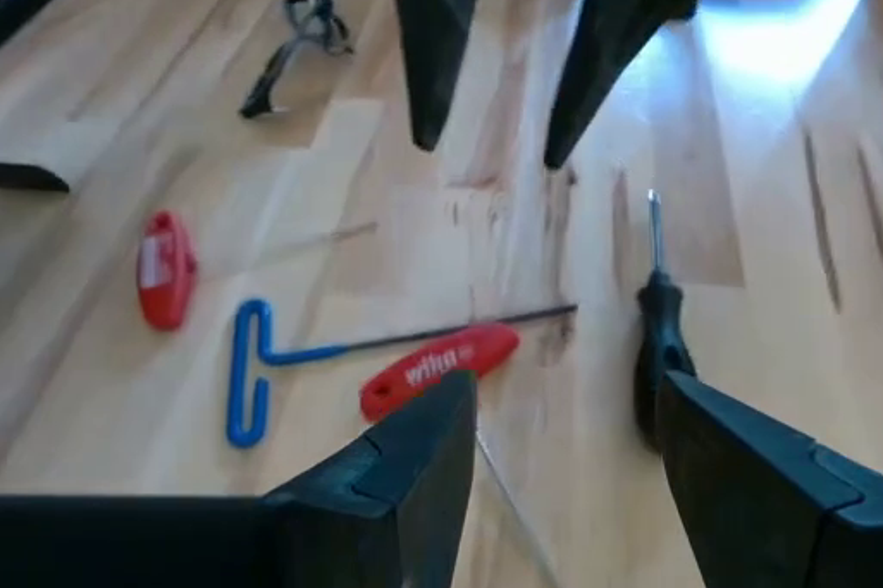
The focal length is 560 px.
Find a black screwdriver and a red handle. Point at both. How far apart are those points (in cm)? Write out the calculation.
Black screwdriver: pixel (661, 356), depth ~ 24.4 cm
Red handle: pixel (474, 348), depth ~ 25.7 cm
Gap across the image ~ 8.3 cm
Depth gap = 25.7 - 24.4 = 1.3 cm
Total distance = sqrt(gap across the image**2 + depth gap**2) = sqrt(8.3**2 + 1.3**2) = 8.4 cm
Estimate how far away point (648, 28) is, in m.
0.186
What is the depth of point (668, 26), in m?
0.429
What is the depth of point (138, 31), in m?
0.433
